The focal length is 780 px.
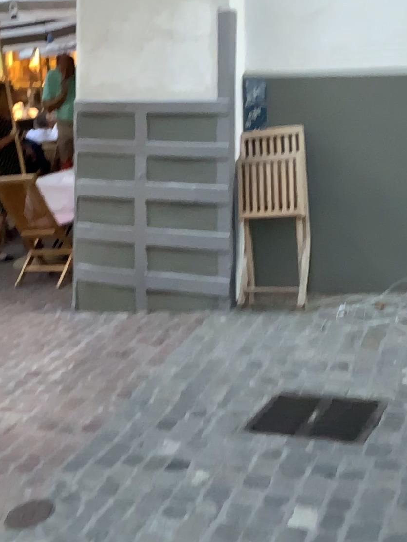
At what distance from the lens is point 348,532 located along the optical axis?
2484 mm

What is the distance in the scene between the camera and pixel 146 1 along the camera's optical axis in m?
4.54

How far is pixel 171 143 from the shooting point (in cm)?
465

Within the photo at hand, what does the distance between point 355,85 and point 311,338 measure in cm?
141

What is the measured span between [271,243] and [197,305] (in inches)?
23.5

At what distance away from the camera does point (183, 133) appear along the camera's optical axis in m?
4.61

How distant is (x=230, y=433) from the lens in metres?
3.27

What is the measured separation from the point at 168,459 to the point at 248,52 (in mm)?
2493

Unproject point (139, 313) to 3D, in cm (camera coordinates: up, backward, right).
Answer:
(-26, -497, -41)

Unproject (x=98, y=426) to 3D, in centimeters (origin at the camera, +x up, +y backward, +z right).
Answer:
(-68, -351, -46)

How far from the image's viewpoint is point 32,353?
461 cm

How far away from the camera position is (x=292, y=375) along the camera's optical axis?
3.76 metres

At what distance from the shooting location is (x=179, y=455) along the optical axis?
3138mm

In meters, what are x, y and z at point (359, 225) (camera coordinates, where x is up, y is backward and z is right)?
(0.26, -4.48, 0.88)

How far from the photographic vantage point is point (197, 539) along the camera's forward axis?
2.57 meters
